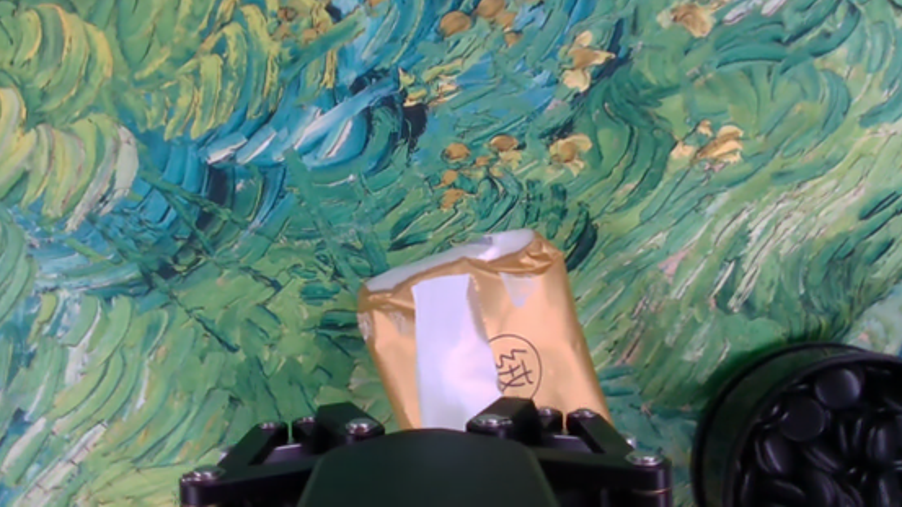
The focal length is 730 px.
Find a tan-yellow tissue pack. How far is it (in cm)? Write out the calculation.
Pixel: (468, 321)
Opposite edges: (381, 376), (577, 318)
Apparent size = √((577 − 381)² + (376 − 318)²) = 204 px
Real size ≈ 9.1 cm
Depth = focal length × real size / apparent size = 730 × 9.1 / 204 = 32.6 cm
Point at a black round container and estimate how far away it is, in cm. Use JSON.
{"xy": [773, 382], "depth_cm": 33.7}
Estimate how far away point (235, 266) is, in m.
0.373
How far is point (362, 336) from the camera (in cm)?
34.0
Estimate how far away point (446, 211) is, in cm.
37.6
